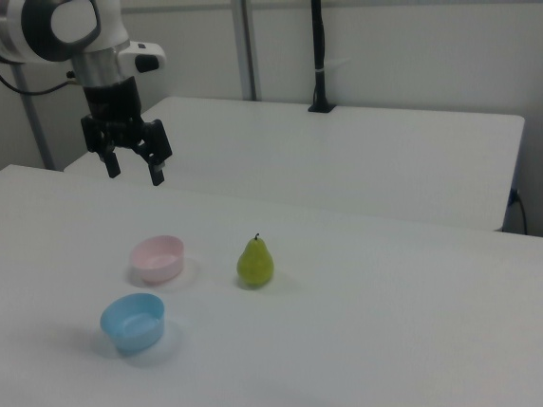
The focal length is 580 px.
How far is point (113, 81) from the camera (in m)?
0.798
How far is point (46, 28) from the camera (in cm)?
67.7
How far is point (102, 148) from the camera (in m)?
0.900
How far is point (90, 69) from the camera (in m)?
0.785
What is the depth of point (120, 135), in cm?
85.9
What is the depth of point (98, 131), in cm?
91.7
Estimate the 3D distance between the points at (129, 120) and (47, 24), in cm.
20.1
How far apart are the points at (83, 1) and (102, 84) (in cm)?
12.9
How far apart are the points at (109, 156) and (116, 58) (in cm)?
18.7
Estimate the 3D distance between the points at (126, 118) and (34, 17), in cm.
20.1
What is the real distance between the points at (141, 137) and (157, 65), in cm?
11.3
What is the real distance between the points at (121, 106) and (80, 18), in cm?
14.8
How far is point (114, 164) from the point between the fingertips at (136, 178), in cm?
4.7
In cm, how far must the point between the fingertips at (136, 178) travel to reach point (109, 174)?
4.7
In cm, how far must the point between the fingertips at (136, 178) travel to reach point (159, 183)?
5.0
